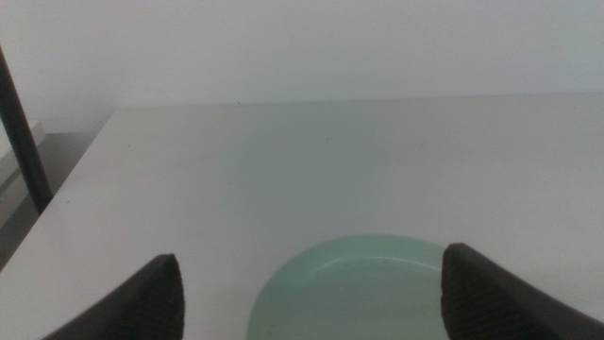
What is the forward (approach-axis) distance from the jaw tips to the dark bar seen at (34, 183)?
292 mm.
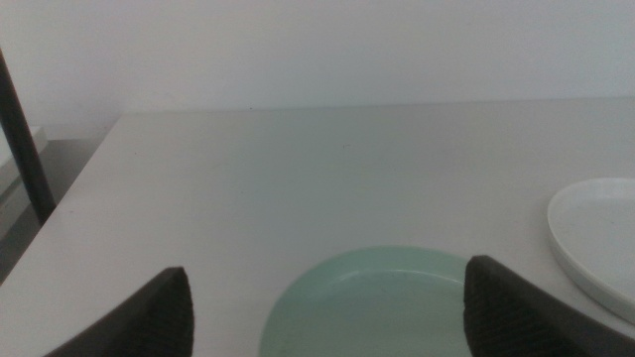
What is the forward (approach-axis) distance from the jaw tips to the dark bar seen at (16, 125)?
297 mm.
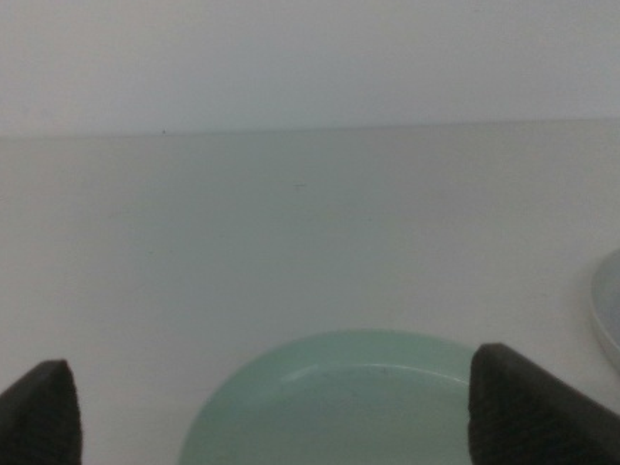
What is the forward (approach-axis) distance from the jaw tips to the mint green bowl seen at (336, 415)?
157 mm.
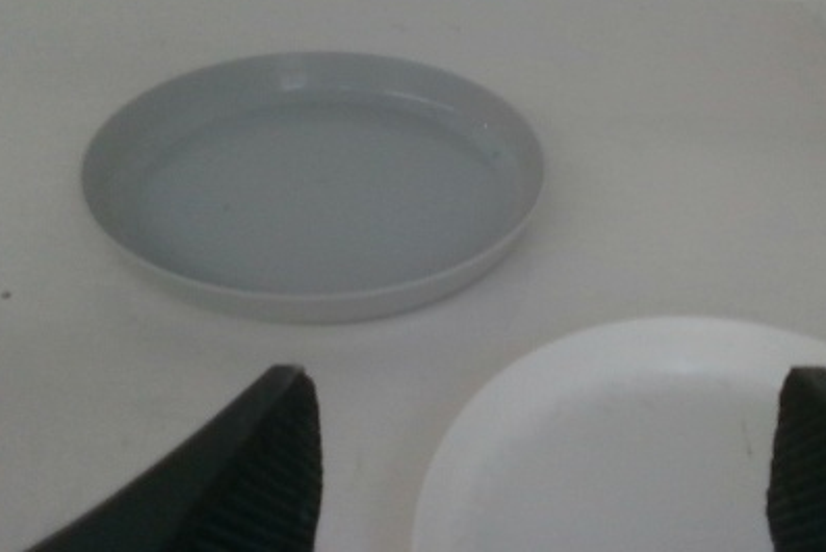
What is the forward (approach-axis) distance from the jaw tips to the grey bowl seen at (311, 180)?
286 mm.
